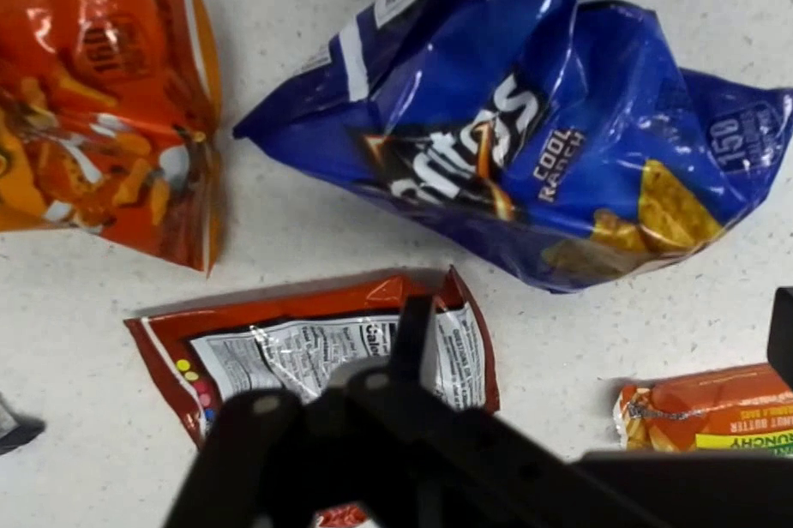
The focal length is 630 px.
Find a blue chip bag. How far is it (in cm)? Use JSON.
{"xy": [497, 105], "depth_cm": 17.8}
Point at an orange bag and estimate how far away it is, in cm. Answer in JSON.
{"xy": [78, 82], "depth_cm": 17.2}
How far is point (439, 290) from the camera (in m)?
0.26
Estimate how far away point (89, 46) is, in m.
0.17
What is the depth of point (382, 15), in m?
0.18
